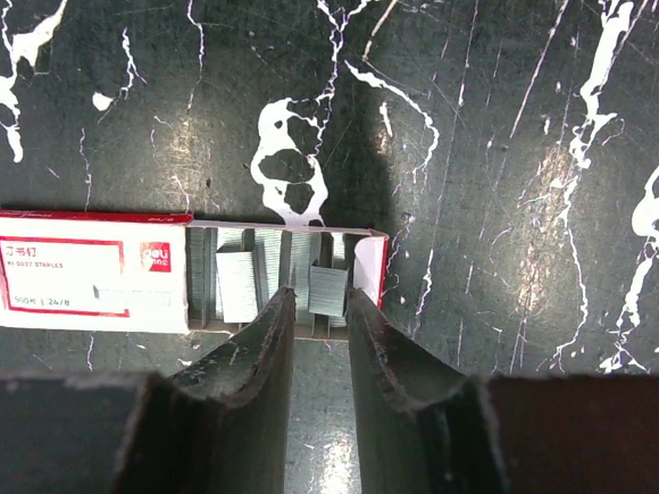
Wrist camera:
Question: Tell me the distance between the camera and pixel <303, 122>.
1: 545 mm
2: 73 mm
3: 279 mm
4: 143 mm
Answer: 4

Question: What's the camera's distance to pixel <294, 34>?
1: 647 mm
2: 384 mm
3: 135 mm
4: 228 mm
Answer: 3

Question: farther from camera: pixel <494, 359> or pixel <68, 274>?
1: pixel <494, 359>
2: pixel <68, 274>
Answer: 1

Question: What is the distance between the camera and pixel <43, 95>?
1: 247 mm
2: 140 mm
Answer: 2

